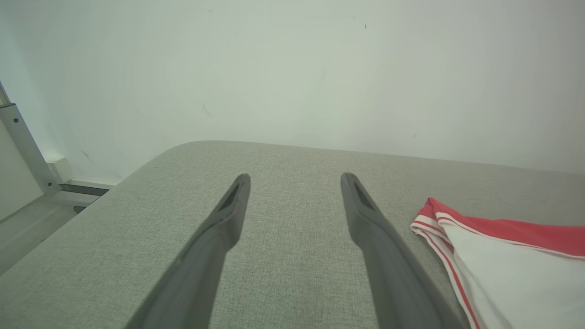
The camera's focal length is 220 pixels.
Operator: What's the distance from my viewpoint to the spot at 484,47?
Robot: Close to 48.9 cm.
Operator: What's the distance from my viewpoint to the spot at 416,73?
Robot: Close to 52.9 cm.
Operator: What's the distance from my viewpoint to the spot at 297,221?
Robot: Close to 26.5 cm.
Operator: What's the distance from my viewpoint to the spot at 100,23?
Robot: Close to 55.3 cm.
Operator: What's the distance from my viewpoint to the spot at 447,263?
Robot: Close to 22.2 cm.
